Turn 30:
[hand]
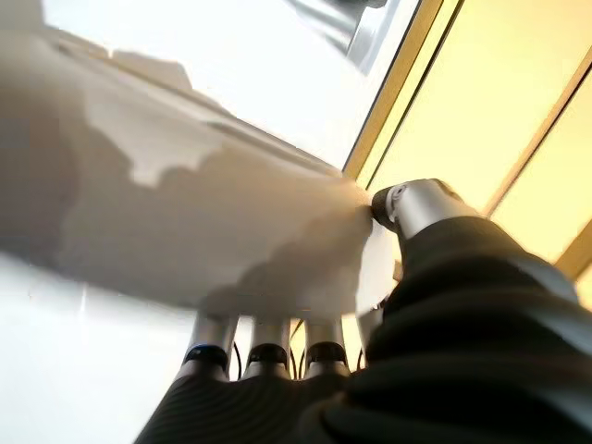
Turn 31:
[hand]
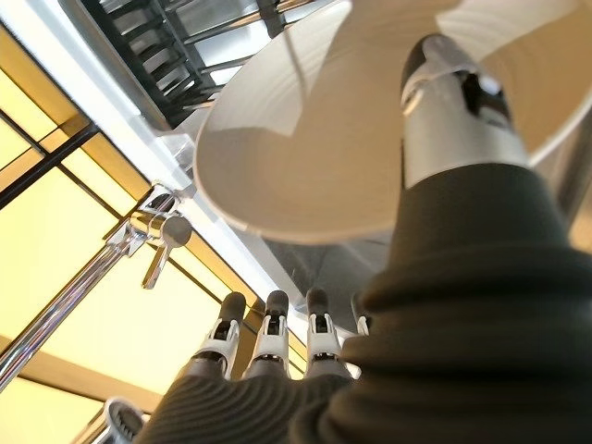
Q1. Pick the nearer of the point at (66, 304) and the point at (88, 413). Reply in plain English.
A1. When the point at (66, 304) and the point at (88, 413) are compared by distance to the camera, the closer is the point at (66, 304).

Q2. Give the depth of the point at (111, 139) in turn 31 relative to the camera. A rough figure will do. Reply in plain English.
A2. The photo places the point at (111, 139) in turn 31 at a depth of 355 mm.

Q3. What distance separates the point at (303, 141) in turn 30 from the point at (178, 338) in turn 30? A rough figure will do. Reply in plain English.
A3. A string stretched from the point at (303, 141) in turn 30 to the point at (178, 338) in turn 30 would measure 323 mm.

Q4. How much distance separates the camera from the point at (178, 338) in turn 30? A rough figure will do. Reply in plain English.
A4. The camera sees the point at (178, 338) in turn 30 at a depth of 381 mm.

